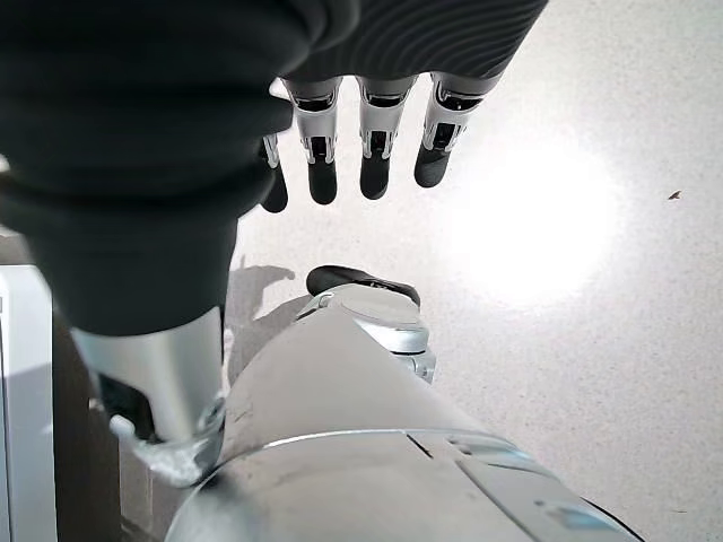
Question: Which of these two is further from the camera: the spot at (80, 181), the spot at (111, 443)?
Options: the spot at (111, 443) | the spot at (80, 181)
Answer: the spot at (111, 443)

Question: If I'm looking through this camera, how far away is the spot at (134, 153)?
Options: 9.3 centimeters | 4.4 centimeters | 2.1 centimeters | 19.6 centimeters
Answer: 4.4 centimeters

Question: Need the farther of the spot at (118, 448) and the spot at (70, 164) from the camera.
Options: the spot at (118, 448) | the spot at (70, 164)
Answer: the spot at (118, 448)

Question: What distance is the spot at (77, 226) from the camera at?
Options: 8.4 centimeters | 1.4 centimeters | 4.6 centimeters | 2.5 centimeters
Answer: 4.6 centimeters

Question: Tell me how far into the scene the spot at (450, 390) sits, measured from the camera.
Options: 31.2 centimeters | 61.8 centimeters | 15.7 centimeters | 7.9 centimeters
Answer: 61.8 centimeters

